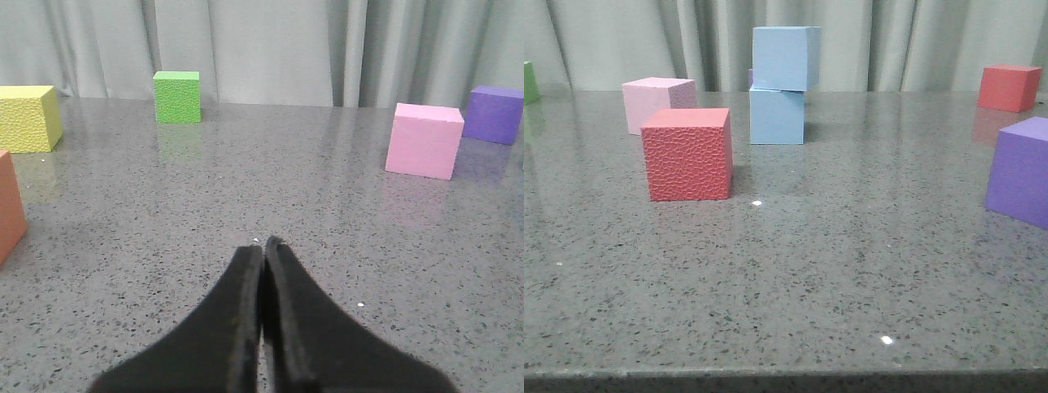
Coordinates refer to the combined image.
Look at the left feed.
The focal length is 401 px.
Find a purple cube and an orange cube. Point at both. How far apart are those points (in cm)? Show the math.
Purple cube: at (495, 113), depth ≈ 50.8 cm
Orange cube: at (9, 206), depth ≈ 26.7 cm
Offset in the image plane ≈ 47.0 cm
Depth offset = 50.8 − 26.7 = 24.1 cm
Distance = √(offset in the image plane² + depth offset²) = √(47.0² + 24.1²) = 52.8 cm
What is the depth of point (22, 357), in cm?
19.0
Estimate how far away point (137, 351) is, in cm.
19.4
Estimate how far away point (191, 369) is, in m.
0.06
